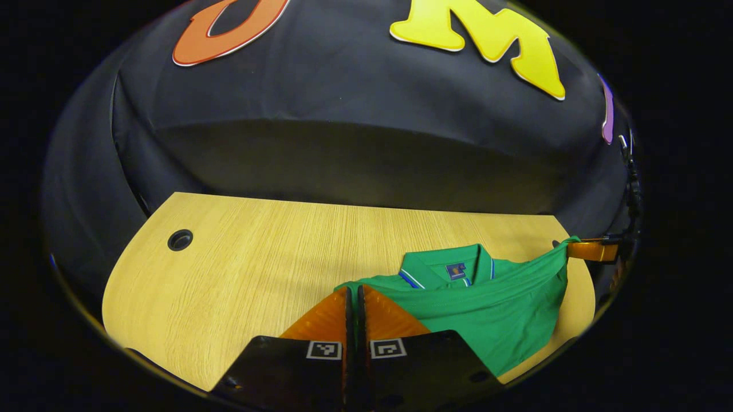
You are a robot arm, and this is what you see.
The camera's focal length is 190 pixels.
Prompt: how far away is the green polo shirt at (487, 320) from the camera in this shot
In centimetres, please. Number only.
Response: 15.1

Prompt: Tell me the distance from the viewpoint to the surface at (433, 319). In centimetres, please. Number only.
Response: 16.4

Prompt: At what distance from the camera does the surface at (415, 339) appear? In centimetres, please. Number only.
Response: 6.0

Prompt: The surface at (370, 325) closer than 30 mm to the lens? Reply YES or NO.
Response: NO

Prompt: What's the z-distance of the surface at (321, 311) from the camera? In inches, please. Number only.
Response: 3.8

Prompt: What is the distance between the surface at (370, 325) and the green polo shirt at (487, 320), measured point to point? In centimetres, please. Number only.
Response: 18.6

